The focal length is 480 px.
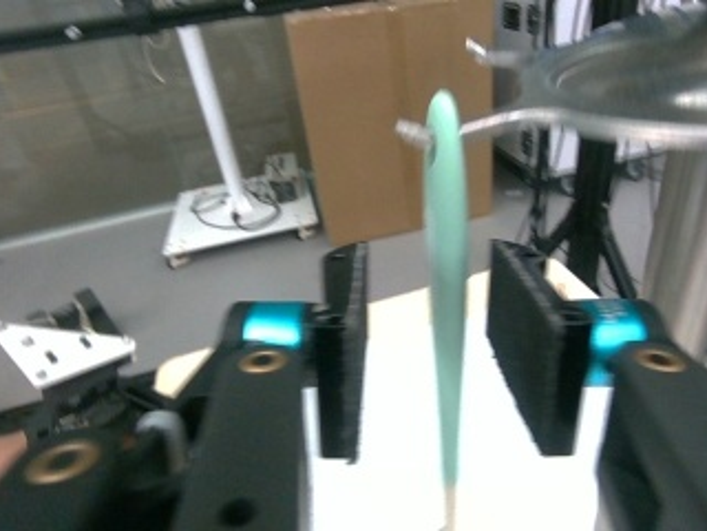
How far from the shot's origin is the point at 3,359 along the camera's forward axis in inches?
70.46

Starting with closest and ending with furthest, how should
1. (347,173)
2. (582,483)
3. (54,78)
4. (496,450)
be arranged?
(582,483)
(496,450)
(347,173)
(54,78)

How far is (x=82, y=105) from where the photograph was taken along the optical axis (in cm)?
230.8

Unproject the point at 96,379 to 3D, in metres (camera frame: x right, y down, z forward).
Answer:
(-0.180, 0.080, 0.346)

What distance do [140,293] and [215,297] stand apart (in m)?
0.357

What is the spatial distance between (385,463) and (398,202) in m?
1.640

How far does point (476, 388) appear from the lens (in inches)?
20.62

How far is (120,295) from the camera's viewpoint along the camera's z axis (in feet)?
6.644

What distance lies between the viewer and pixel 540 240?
134.2 cm

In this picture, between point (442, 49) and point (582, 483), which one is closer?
point (582, 483)

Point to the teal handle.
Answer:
(447,275)

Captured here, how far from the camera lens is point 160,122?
2420 mm

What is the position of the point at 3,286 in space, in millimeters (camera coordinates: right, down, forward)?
(-1571, 95, 2235)

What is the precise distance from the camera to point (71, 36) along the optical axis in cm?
95.4

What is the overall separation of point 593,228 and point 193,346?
135.5 cm

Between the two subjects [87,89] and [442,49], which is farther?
[87,89]

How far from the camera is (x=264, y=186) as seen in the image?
2443 mm

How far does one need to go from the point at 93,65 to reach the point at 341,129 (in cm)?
126.4
